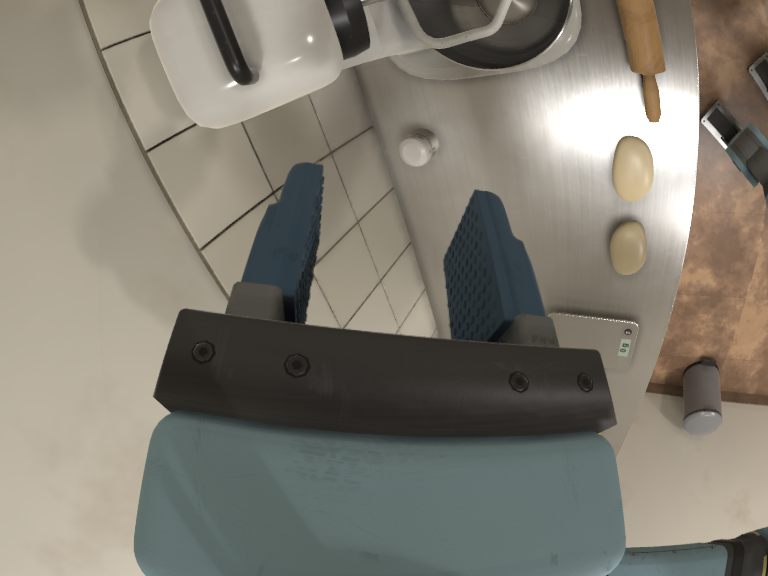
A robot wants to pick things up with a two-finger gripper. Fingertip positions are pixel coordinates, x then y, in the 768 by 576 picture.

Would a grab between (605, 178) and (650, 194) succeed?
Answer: Yes

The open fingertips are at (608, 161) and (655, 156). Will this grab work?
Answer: Yes

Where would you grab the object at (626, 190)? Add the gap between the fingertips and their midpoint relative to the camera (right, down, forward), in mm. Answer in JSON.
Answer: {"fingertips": [[607, 166], [657, 169]], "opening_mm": 90, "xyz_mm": [416, -201, 488]}

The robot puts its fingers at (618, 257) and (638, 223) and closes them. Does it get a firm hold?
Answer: No

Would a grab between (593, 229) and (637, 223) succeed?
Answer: No

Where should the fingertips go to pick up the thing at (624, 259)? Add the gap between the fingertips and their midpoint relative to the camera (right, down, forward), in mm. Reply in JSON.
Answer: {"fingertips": [[606, 246], [650, 244]], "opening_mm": 90, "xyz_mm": [463, -80, 579]}

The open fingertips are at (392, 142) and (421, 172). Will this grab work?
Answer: No

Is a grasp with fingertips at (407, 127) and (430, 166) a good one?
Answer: Yes

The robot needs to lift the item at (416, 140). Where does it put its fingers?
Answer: [[405, 130], [433, 162]]

